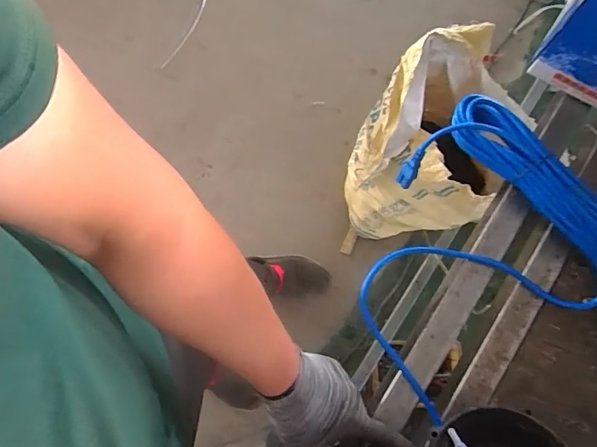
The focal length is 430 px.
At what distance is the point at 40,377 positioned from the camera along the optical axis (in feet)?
0.635

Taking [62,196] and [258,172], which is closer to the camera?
[62,196]

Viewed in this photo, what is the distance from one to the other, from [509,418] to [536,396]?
0.089 metres

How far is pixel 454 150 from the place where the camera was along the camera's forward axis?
46.13 inches

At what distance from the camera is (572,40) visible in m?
0.514

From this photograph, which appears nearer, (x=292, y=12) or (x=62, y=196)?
(x=62, y=196)

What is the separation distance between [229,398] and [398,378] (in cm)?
83.7

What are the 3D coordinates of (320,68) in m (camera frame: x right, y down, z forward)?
(0.079, -0.550, 1.542)

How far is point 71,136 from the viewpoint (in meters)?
0.222

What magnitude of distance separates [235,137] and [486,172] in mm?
863

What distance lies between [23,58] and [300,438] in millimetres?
405

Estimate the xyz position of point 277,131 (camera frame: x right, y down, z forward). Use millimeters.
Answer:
(-75, -327, 1548)

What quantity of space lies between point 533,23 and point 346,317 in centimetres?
121.7

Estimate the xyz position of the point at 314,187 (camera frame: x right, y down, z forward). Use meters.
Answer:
(0.056, -0.124, 1.488)

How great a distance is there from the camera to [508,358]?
1.668 ft

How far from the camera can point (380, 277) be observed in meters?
1.340

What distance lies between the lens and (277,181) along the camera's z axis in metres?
1.536

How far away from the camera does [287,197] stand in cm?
151.8

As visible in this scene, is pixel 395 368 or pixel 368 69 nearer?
pixel 395 368

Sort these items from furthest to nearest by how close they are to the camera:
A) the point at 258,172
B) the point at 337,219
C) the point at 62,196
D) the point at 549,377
1. the point at 258,172
2. the point at 337,219
3. the point at 549,377
4. the point at 62,196

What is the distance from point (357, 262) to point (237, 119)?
68.2 centimetres

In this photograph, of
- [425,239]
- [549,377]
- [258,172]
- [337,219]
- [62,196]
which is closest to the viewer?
[62,196]

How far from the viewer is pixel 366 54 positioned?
1.523m
